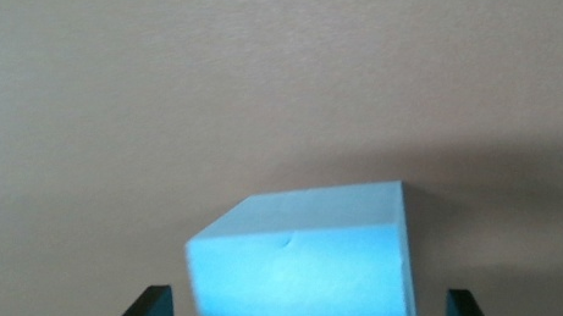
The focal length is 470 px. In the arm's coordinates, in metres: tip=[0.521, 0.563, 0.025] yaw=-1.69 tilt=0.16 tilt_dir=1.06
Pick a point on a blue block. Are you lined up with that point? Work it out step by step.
Blue block: at (305, 297)
Going straight down, the gripper lands at: (313, 299)
Offset right in the picture ≈ 0.005 m
Offset up in the picture ≈ 0.016 m
Picture right, in the arm's axes = (cos(yaw), sin(yaw)) = (cos(-1.69), sin(-1.69)) = (-0.119, -0.993)
Picture up, in the arm's axes = (-sin(yaw), cos(yaw)) = (0.993, -0.119)
Move = offset right × picture right + offset up × picture up = 0.005 × (-0.119, -0.993) + 0.016 × (0.993, -0.119) = (0.015, -0.007) m
New position = tip + move = (0.521, 0.563) + (0.015, -0.007) = (0.536, 0.556) m
Length of the move = √(0.015² + (-0.007)²) = 0.017 m
Lined up (within 0.02 m)? 0.017 < 0.02, so yes
